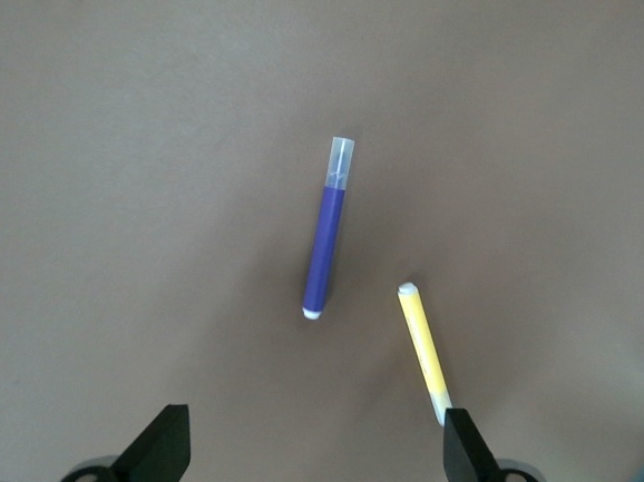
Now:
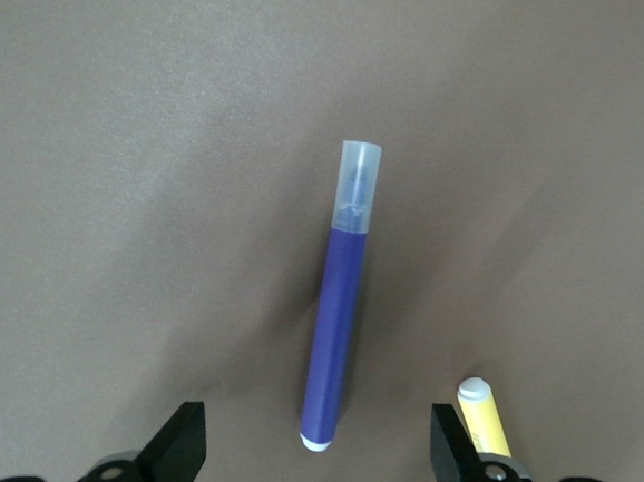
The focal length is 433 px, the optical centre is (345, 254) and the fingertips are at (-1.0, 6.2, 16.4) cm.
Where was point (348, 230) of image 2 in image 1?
[334, 187]
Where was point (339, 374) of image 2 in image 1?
[327, 271]
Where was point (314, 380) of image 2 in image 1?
[312, 275]
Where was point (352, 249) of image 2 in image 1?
[336, 199]
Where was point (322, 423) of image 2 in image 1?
[316, 299]
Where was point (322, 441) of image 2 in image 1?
[316, 310]
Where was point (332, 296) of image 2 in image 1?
[324, 226]
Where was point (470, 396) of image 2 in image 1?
[405, 292]
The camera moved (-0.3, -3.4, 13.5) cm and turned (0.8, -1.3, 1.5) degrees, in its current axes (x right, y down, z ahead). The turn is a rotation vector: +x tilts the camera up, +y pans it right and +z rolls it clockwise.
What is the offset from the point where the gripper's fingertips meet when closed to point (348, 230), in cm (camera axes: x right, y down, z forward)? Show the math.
Same point in image 1: (334, 187)
Lens distortion: small
Corrected for the turn = (334, 187) rotated by (-0.8, 1.3, -1.5) degrees = (342, 193)
Parallax in y = 193 - 230 = -37 px
Pixels from centre = 193 - 254 = -61 px
Depth = (focal length × move down - pixels from centre × move ahead) / parallax = (433 × (-3.4) - (-61) × 13.5) / (-37) = (-1472.2 - (-823.5)) / (-37) = -648.7 / (-37) = 17.5 cm
Right of the camera = (x - centre x) × depth / focal length = (348 - 345) × 17.5 / 433 = 0.1 cm
Down from the camera = (y - centre y) × depth / focal length = (230 - 254) × 17.5 / 433 = -1.0 cm
Offset = (right, down, depth) - fingertips = (0.1, -1.0, 17.5) - (-1.0, 6.2, 16.4) = (1.1, -7.2, 1.1) cm
Between the fingers? no
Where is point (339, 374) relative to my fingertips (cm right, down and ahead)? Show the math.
Same point in image 1: (327, 271)
Lens distortion: small
Corrected for the turn = (327, 271) rotated by (-0.8, 1.3, -1.5) degrees = (337, 277)
Parallax in y = 277 - 374 = -97 px
Pixels from centre = 277 - 254 = 23 px
Depth = (focal length × move down - pixels from centre × move ahead) / parallax = (433 × (-3.4) - 23 × 13.5) / (-97) = (-1472.2 - 310.5) / (-97) = -1782.7 / (-97) = 18.4 cm
Right of the camera = (x - centre x) × depth / focal length = (339 - 345) × 18.4 / 433 = -0.3 cm
Down from the camera = (y - centre y) × depth / focal length = (374 - 254) × 18.4 / 433 = 5.1 cm
Offset = (right, down, depth) - fingertips = (-0.3, 5.1, 18.4) - (-1.0, 6.2, 16.4) = (0.7, -1.1, 2.0) cm
Between the fingers? no
